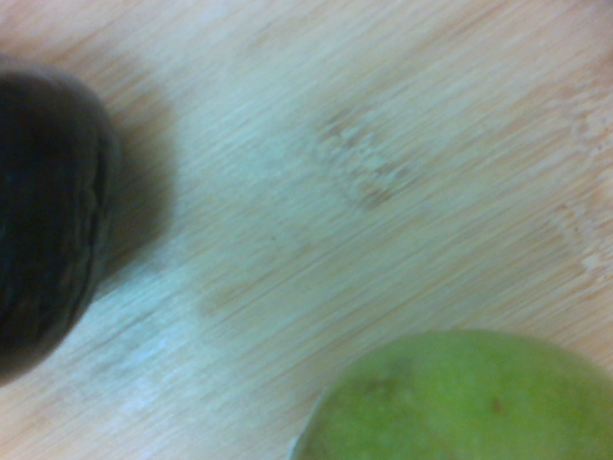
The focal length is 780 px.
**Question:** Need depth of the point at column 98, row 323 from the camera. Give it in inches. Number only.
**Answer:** 6.6

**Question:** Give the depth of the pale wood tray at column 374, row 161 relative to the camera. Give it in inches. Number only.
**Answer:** 6.3

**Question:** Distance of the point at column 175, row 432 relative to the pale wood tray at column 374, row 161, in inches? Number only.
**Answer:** 2.8

